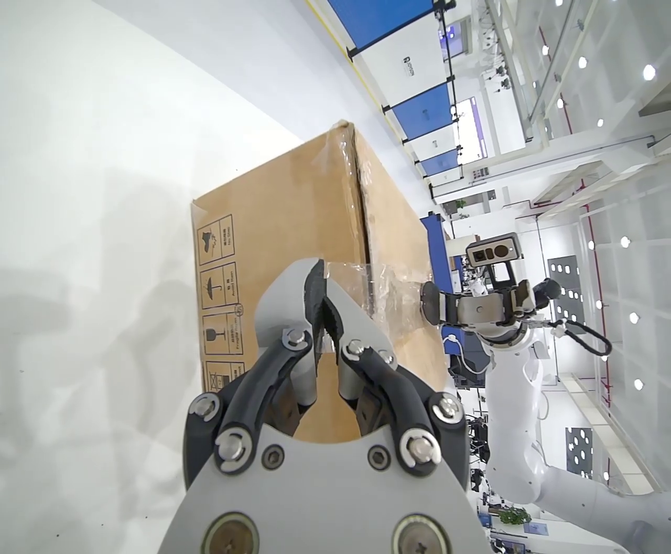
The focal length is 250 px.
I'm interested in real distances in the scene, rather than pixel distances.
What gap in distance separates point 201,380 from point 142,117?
226 mm

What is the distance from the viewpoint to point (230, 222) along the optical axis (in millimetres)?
198

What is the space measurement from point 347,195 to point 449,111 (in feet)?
18.695

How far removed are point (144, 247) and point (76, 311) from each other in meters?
0.063

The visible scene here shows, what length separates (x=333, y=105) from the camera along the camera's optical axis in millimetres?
2340

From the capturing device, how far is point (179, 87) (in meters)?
0.232

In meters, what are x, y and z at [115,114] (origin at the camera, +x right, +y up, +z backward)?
(-0.163, 0.130, -0.181)

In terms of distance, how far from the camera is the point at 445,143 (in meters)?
5.419

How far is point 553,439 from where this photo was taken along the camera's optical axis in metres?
5.041

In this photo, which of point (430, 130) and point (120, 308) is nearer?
point (120, 308)

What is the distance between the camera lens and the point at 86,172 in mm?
162

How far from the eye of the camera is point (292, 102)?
1697 millimetres

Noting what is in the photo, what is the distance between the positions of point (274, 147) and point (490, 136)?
7.346 metres

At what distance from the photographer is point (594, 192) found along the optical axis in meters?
4.913

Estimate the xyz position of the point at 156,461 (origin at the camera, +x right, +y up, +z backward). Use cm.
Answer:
(-12.3, -12.9, -17.1)

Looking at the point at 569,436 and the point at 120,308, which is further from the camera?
the point at 569,436
